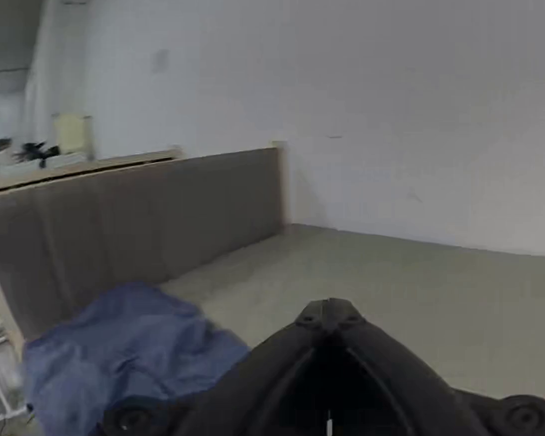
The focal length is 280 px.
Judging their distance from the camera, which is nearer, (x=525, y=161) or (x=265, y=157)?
(x=525, y=161)

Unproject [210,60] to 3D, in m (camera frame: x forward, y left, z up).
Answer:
(1.418, 0.385, 0.866)

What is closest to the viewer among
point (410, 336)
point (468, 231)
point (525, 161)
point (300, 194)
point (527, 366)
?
point (527, 366)

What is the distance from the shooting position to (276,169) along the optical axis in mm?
1216

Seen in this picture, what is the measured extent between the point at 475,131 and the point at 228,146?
3.883ft

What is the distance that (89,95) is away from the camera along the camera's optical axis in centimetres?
299.3

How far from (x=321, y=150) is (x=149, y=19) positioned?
1.86 meters

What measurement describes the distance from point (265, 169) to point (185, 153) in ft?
2.76

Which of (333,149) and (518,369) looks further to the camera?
(333,149)

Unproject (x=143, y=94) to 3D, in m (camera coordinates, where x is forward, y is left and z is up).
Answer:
(1.988, 1.061, 0.929)

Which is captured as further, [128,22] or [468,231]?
[128,22]

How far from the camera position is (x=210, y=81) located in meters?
1.46

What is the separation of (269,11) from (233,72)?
0.37 metres

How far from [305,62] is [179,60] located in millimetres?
990

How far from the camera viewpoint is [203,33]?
1.41m

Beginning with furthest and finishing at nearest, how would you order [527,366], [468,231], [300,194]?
[300,194]
[468,231]
[527,366]

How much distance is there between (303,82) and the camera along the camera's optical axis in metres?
1.10

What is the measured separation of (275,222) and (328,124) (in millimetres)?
475

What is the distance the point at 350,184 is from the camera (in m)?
1.10

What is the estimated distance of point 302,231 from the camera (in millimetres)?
1204

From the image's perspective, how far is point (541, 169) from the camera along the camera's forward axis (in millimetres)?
611

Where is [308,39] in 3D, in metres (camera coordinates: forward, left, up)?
(1.019, -0.125, 0.740)

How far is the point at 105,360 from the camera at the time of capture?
1.574ft
